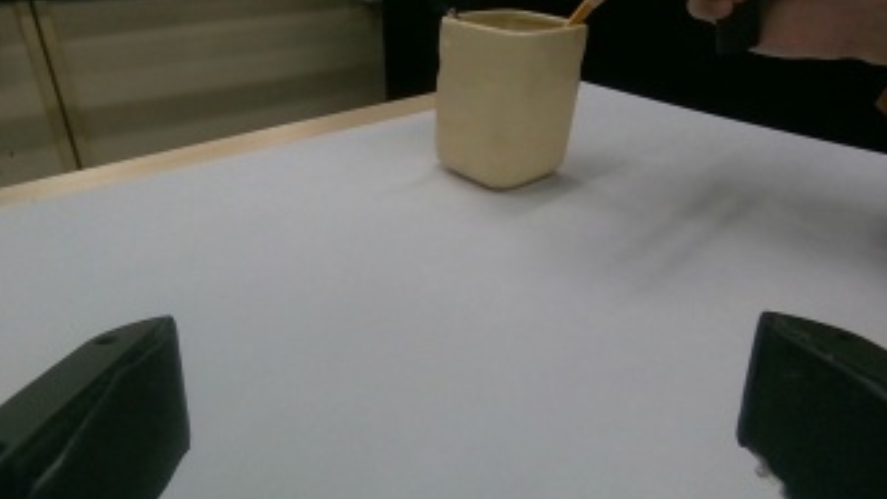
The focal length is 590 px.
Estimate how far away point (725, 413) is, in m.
0.249
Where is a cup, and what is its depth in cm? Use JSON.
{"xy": [511, 50], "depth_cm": 37.6}
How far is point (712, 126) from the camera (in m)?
0.587
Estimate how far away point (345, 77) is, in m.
1.838
